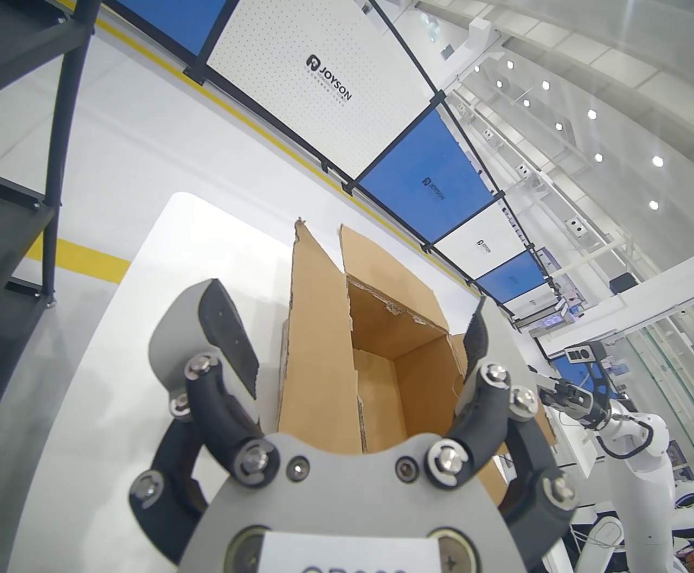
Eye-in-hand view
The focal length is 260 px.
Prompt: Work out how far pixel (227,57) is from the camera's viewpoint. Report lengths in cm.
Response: 168.4 centimetres

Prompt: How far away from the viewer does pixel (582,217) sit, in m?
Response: 5.134 metres

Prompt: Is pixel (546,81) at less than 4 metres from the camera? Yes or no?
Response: no

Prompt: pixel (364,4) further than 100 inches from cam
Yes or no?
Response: no

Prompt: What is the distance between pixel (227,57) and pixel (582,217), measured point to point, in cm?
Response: 661.3 centimetres

